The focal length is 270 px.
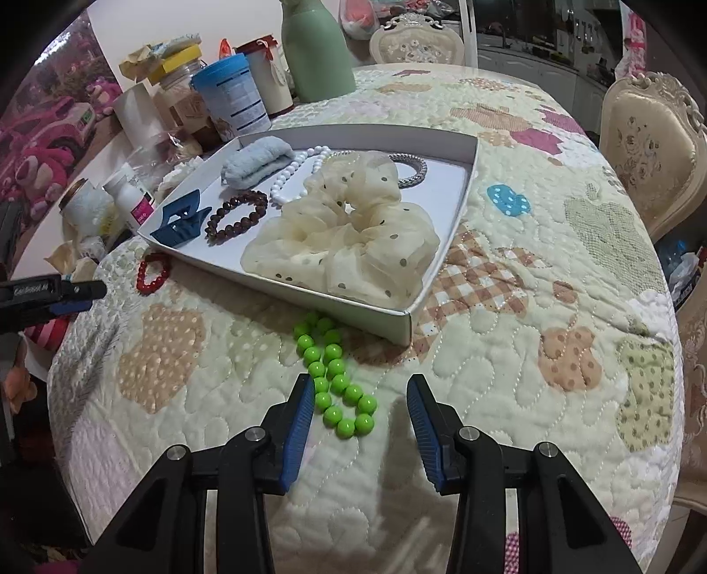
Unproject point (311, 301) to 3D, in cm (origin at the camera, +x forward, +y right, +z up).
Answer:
(15.2, -2.5, 0.7)

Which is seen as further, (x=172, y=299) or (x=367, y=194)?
(x=172, y=299)

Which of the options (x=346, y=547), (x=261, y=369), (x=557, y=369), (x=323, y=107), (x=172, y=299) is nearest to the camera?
(x=346, y=547)

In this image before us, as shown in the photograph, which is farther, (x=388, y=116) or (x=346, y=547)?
(x=388, y=116)

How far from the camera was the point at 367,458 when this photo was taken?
0.124 m

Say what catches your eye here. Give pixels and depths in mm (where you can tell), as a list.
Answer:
- blue-lidded can [234,97]: 315 mm
- brown bead bracelet [239,212]
- cream dotted scrunchie [349,225]: 165 mm
- white tray [464,184]
- white pearl strand [292,170]
- green bottle [316,49]

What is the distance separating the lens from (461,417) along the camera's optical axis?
12.5 centimetres

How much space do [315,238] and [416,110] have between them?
0.333 m

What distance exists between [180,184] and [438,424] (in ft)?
1.274

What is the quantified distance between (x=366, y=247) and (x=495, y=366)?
0.325ft

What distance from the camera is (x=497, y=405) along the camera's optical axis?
0.405 ft

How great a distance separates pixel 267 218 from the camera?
234mm

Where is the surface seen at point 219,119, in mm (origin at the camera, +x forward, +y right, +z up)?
(344, -239, 340)

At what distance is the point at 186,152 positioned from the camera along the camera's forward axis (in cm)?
36.7

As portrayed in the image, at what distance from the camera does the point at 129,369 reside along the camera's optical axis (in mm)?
185

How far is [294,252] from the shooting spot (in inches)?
6.37

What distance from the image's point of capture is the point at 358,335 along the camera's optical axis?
0.159 m

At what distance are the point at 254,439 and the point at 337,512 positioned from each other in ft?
0.250
